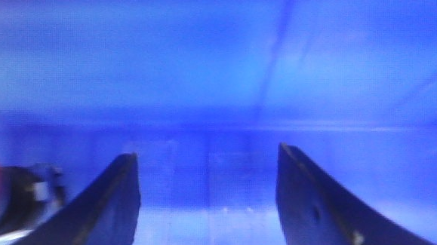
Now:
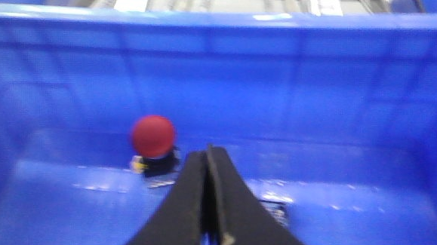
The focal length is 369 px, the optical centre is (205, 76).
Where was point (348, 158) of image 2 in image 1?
[375, 155]
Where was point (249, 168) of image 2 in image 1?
[193, 185]
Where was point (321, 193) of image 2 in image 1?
hidden
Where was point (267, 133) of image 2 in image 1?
[225, 120]
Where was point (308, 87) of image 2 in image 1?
[308, 53]
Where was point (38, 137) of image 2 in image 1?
out of view
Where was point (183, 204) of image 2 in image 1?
on the gripper
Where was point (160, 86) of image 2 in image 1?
out of view
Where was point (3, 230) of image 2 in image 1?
out of view
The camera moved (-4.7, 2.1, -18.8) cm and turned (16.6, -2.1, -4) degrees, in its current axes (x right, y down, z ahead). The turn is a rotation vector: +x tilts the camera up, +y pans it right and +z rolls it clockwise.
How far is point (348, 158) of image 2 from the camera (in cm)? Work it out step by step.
In image 1: (375, 155)
Lens distortion: small
Without the rotation = (375, 155) rotated by (-16.6, 2.1, 4) degrees = (403, 295)
Shift in y = 295 - 158 = 137 px
Pixels from centre = 295 - 76 = 219 px
Depth = (focal length * move down - pixels from centre * move ahead) / shift = (369 * 2.1 - 219 * (-18.8)) / 137 = (774.9 - (-4117.2)) / 137 = 4892.1 / 137 = 35.7 cm
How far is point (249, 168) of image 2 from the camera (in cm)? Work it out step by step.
In image 1: (193, 185)
Lens distortion: small
Without the rotation = (193, 185) rotated by (-16.6, 2.1, 4) degrees = (193, 315)
Shift in y = 315 - 168 = 147 px
Pixels from centre = 315 - 76 = 239 px
Depth = (focal length * move down - pixels from centre * move ahead) / shift = (369 * 2.1 - 239 * (-18.8)) / 147 = (774.9 - (-4493.2)) / 147 = 5268.1 / 147 = 35.8 cm
